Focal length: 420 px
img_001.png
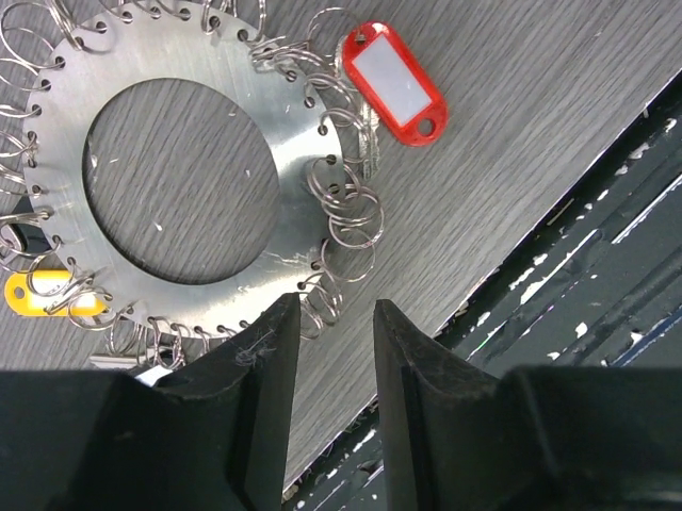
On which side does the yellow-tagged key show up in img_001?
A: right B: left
B: left
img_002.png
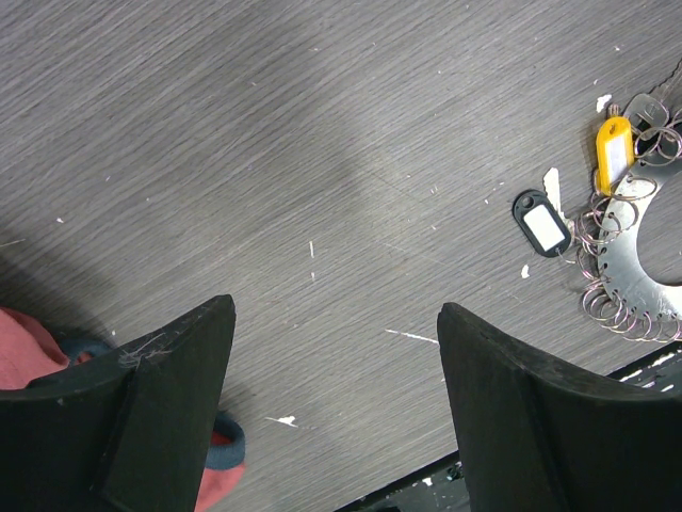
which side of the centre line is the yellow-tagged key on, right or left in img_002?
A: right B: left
A: right
